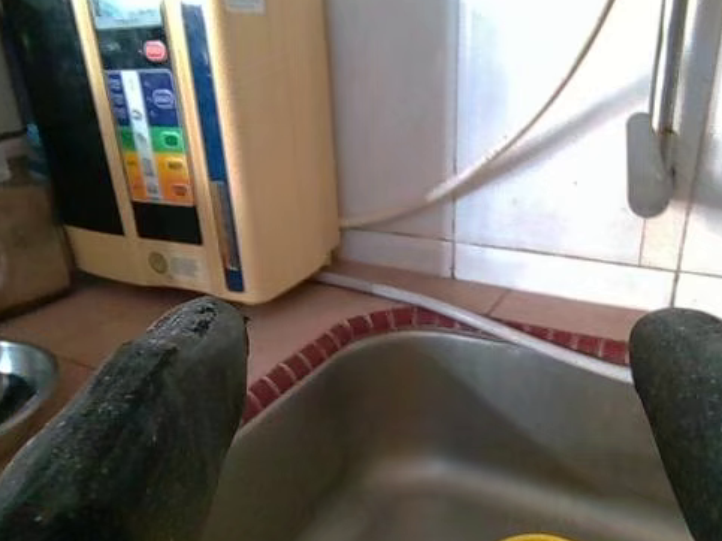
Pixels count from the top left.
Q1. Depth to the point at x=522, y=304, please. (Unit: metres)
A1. 0.507 metres

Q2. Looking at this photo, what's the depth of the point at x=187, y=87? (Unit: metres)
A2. 0.429 metres

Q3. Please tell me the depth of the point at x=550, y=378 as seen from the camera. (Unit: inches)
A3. 17.4 inches

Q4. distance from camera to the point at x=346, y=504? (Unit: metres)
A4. 0.491 metres

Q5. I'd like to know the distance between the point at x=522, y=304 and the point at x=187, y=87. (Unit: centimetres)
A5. 31.5 centimetres

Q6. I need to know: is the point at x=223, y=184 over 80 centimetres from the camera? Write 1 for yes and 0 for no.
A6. 0

